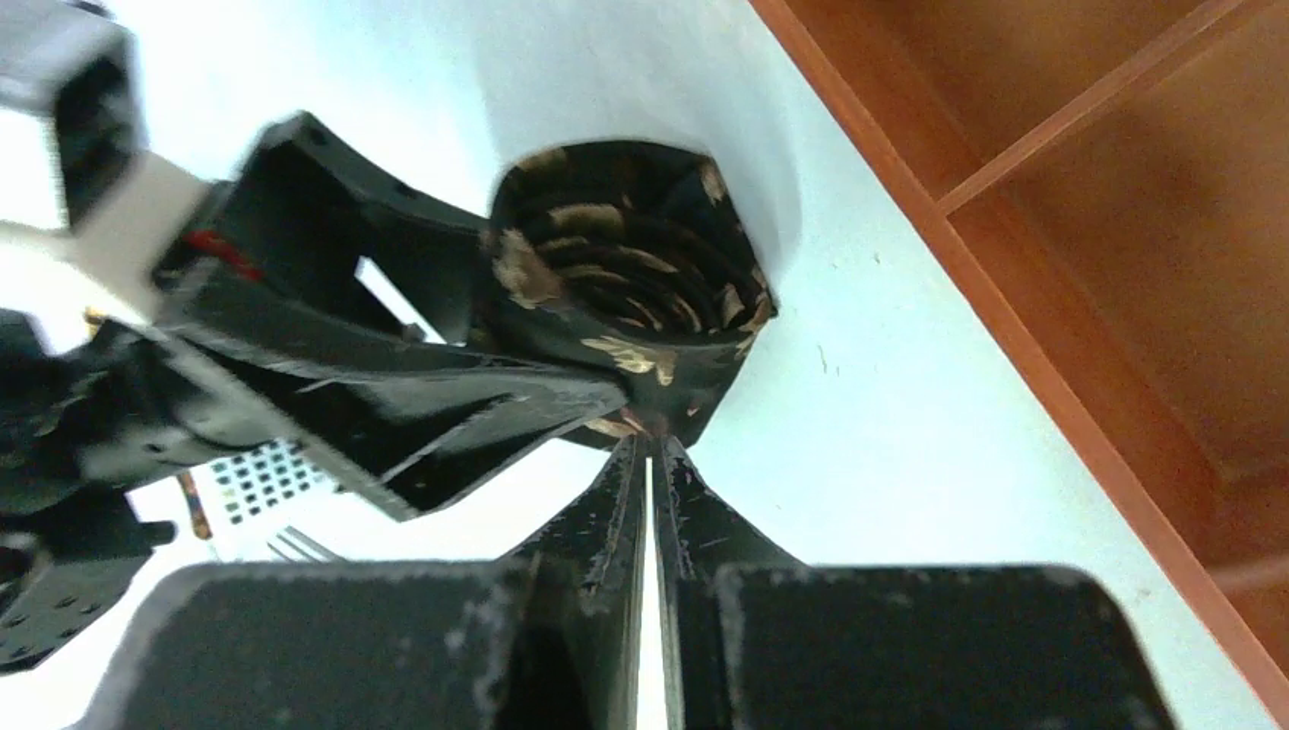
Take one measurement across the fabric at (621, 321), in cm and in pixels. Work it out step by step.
Actual span ≈ 10.4 cm
Endpoints: (606, 446), (644, 144)
Span in pixels = √((644 − 606)² + (446 − 144)²) = 304 px
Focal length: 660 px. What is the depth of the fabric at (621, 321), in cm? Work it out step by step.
Distance from the camera = focal length × actual span ÷ span in pixels = 660 × 10.4 ÷ 304 = 22.6 cm
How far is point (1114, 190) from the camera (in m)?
0.147
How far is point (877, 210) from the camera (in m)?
0.188
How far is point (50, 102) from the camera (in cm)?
14.1
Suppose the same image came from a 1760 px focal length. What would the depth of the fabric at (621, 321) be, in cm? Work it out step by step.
Distance from the camera = focal length × actual span ÷ span in pixels = 1760 × 10.4 ÷ 304 = 60.2 cm
